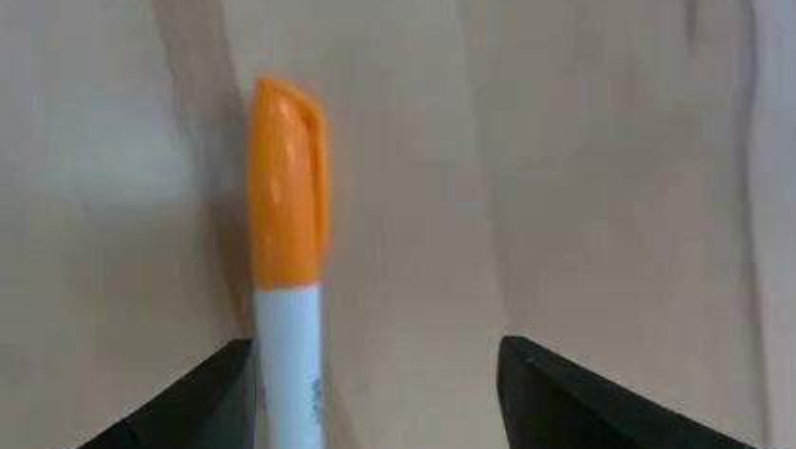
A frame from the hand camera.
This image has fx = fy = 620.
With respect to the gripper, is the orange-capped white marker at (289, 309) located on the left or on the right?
left
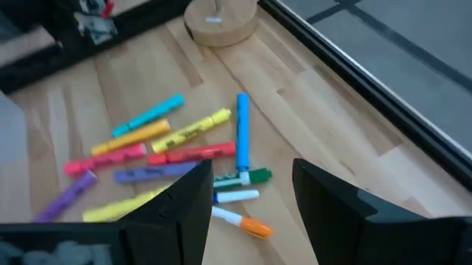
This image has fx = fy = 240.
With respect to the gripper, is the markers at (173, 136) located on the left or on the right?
left
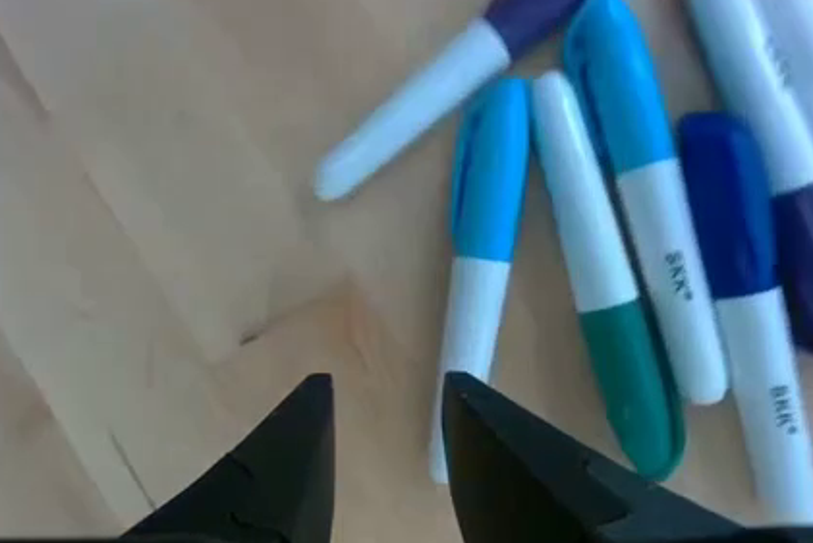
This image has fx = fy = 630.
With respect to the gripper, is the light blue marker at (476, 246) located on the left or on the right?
right
